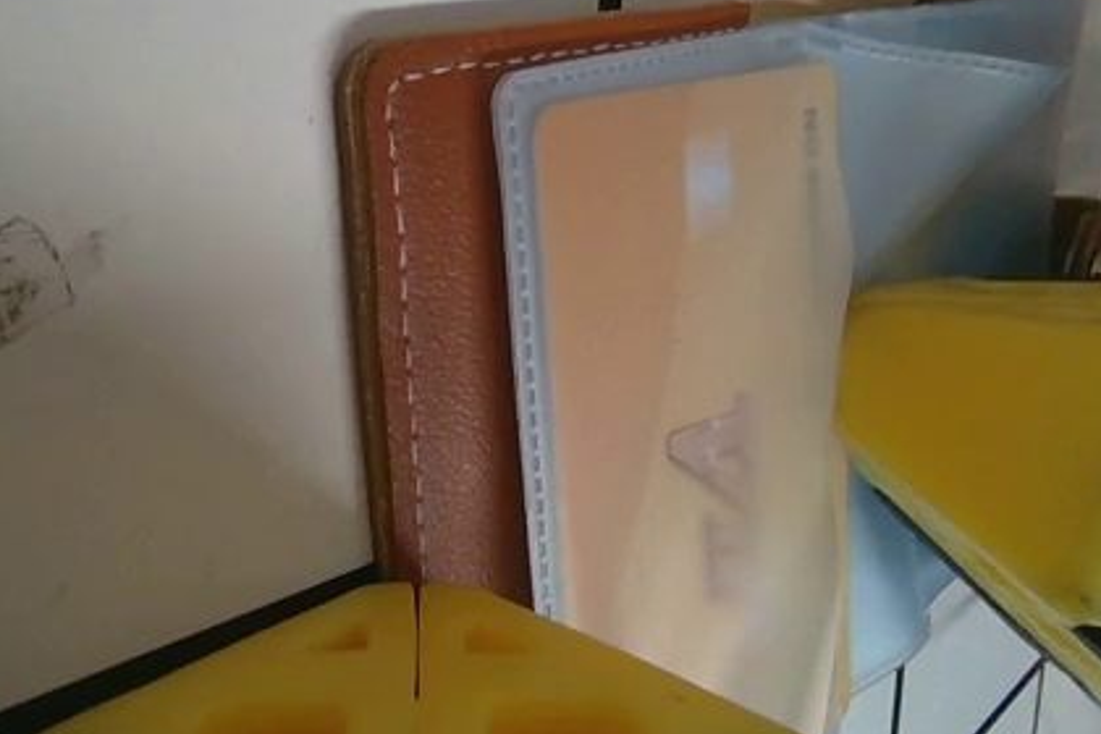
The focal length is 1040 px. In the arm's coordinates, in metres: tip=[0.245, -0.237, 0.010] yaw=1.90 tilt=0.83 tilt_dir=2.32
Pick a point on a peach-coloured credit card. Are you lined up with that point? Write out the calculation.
Peach-coloured credit card: at (685, 370)
Going straight down, the gripper lands at: (401, 625)
Error right in the picture: about 0.028 m
Error up in the picture: about 0.021 m
Picture right, in the arm's axes = (cos(yaw), sin(yaw)) = (cos(1.90), sin(1.90)) = (-0.323, 0.946)
Picture up, in the arm's axes = (-sin(yaw), cos(yaw)) = (-0.946, -0.323)
Move = error right * picture right + error up * picture up = 0.028 * (-0.323, 0.946) + 0.021 * (-0.946, -0.323) = (-0.029, 0.020) m
Target = tip + move = (0.245, -0.237) + (-0.029, 0.020) = (0.216, -0.217) m
Distance to move = sqrt((-0.029)^2 + 0.020^2) = 0.035 m
Lined up (within 0.02 m)? 0.035 >= 0.02, so no
